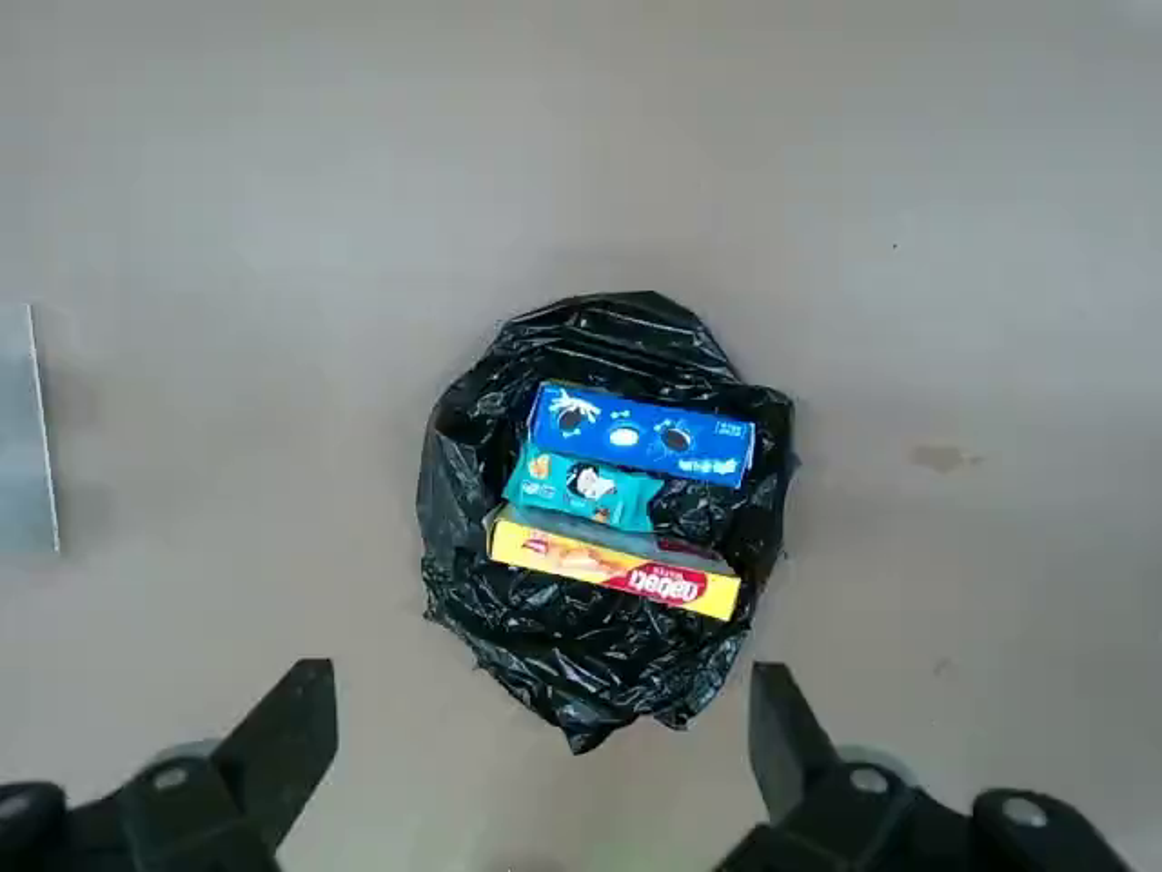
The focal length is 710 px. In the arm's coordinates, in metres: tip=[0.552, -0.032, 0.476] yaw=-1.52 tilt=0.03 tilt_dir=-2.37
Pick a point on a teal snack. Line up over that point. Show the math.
Teal snack: at (574, 485)
Going straight down, the gripper lands at: (572, 432)
Error right in the image ≈ 0.002 m
Error up in the image ≈ -0.047 m
Image right, in the arm's axes = (cos(yaw), sin(yaw)) = (cos(-1.52), sin(-1.52)) = (0.051, -0.999)
Image up, in the arm's axes = (-sin(yaw), cos(yaw)) = (0.999, 0.051)
Move = error right * image right + error up * image up = 0.002 * (0.051, -0.999) + (-0.047) * (0.999, 0.051) = (-0.047, -0.004) m
Target = tip + move = (0.552, -0.032) + (-0.047, -0.004) = (0.505, -0.036) m
Length of the move = sqrt((-0.047)^2 + (-0.004)^2) = 0.047 m
Lined up already (within 0.02 m)? 0.047 >= 0.02, so no
